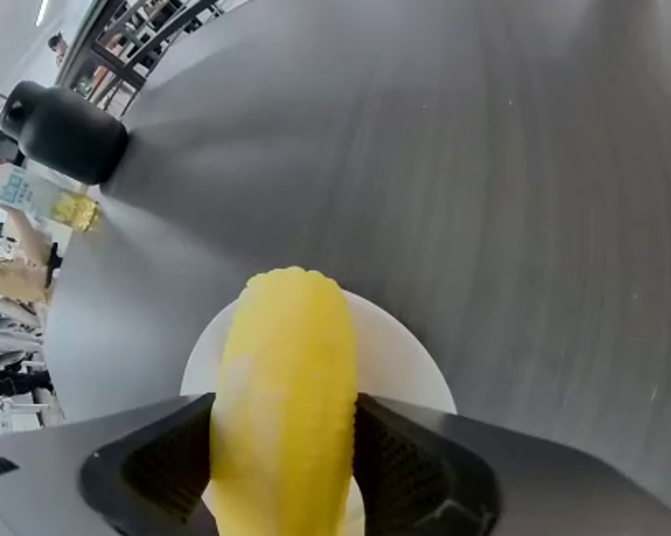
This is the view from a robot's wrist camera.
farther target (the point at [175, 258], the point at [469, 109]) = the point at [175, 258]
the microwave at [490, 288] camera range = no microwave visible
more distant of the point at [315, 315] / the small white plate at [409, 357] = the small white plate at [409, 357]
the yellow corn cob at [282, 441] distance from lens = 6.3 centimeters
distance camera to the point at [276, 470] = 6.0 centimeters
